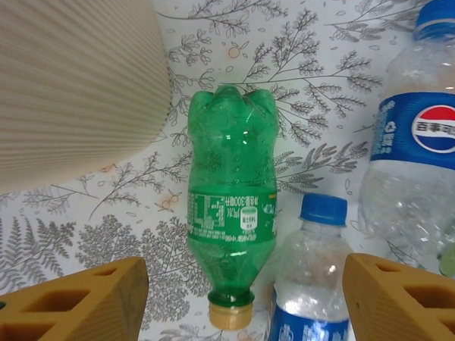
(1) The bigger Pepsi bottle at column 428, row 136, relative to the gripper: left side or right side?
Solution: Right.
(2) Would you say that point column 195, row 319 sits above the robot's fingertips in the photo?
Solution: No.
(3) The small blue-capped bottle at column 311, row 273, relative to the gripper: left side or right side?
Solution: Right.
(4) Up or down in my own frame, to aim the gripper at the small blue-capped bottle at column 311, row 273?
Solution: Down.
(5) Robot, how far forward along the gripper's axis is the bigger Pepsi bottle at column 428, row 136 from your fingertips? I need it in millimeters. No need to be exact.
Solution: Approx. 83 mm.
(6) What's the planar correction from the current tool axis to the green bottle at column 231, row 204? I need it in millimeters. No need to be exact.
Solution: Left by 7 mm; down by 30 mm.
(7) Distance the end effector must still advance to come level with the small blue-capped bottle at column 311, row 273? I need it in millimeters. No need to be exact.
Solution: Approx. 68 mm.
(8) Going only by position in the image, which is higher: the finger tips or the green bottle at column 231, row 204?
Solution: The green bottle at column 231, row 204.
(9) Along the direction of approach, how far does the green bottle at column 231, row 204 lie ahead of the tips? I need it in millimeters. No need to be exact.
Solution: Approx. 80 mm.
